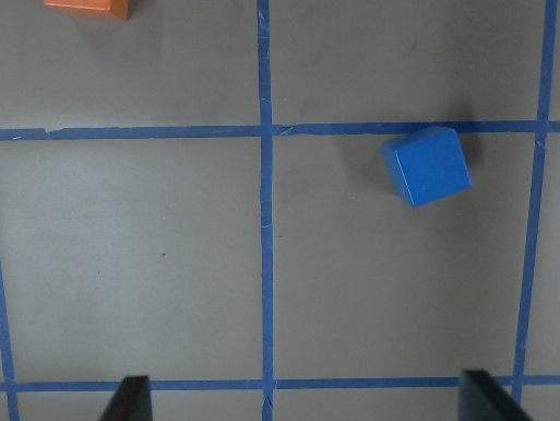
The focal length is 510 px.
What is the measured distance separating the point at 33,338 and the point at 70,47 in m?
0.265

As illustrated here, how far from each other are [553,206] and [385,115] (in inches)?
6.74

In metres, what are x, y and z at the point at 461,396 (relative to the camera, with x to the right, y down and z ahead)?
(0.051, 0.053, 0.146)

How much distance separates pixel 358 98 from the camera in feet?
1.411

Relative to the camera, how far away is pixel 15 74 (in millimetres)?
417

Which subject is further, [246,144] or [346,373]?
[346,373]

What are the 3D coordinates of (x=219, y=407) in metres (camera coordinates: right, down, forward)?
(-0.057, 0.187, 0.486)

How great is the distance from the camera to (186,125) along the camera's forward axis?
430mm

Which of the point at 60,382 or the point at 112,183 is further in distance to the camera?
the point at 60,382

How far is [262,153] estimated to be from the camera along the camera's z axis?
43.7 cm

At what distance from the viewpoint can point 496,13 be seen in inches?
16.50

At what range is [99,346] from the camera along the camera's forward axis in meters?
0.470

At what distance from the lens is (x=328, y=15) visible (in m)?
0.415

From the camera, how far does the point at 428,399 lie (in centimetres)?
49.1

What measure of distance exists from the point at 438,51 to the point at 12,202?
38.8 centimetres

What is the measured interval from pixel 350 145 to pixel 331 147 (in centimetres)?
1.7

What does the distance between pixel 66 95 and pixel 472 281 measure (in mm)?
392

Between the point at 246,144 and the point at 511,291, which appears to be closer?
the point at 246,144

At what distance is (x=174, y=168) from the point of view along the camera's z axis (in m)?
0.437

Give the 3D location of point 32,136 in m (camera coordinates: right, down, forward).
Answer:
(-0.212, -0.064, 0.428)

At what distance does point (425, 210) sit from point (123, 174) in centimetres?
26.6
